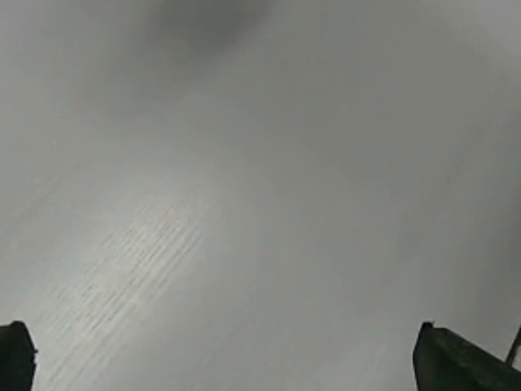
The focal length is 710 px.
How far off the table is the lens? 0.380 metres
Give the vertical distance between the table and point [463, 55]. 0.000 metres
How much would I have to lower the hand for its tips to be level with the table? 0.244 metres
